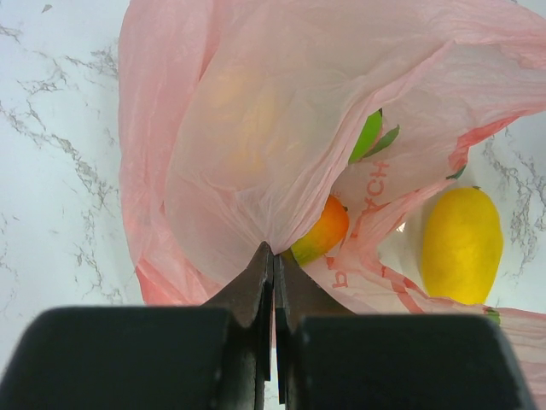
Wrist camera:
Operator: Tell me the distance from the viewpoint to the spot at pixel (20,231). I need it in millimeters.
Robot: Roughly 358 mm.
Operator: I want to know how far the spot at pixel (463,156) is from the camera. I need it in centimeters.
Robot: It's about 29.4 cm away.
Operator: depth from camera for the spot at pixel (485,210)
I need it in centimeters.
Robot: 28.2 cm, roughly.
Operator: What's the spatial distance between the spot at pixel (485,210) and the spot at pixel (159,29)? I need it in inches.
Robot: 11.6 in or so.
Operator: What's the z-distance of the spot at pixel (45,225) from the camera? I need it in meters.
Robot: 0.356 m.
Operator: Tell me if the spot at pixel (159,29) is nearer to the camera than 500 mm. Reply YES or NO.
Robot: YES.
